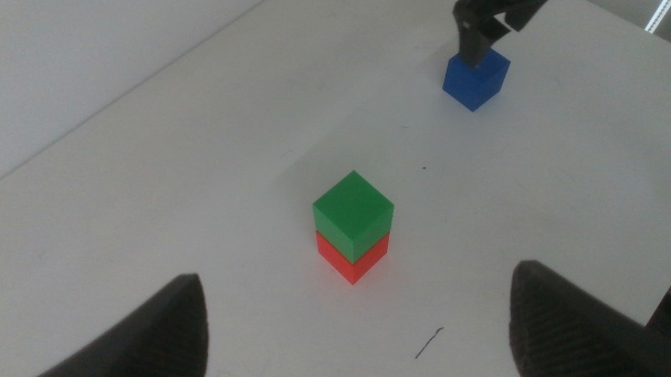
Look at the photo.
Prompt: What depth does the camera see the green cube at?
Response: 411 millimetres

